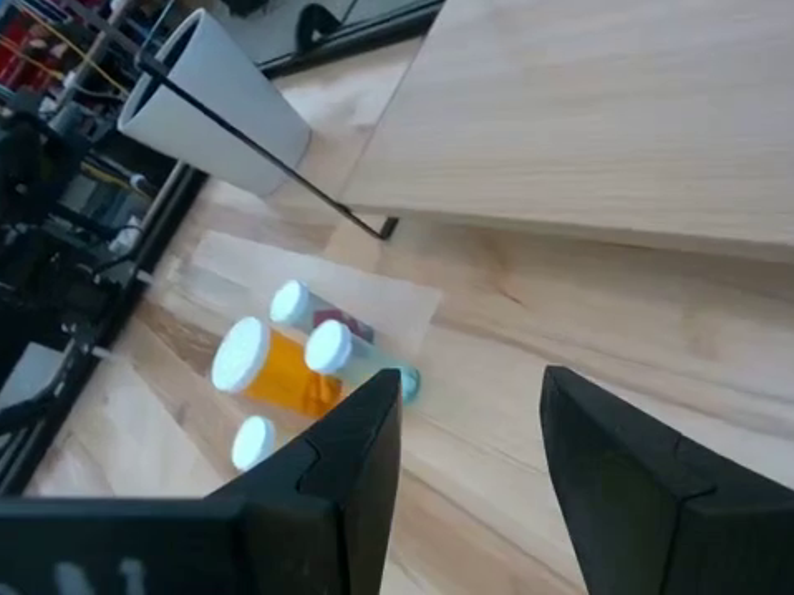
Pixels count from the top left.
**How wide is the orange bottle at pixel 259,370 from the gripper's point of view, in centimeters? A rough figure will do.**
4

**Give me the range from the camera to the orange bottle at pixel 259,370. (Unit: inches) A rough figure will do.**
11

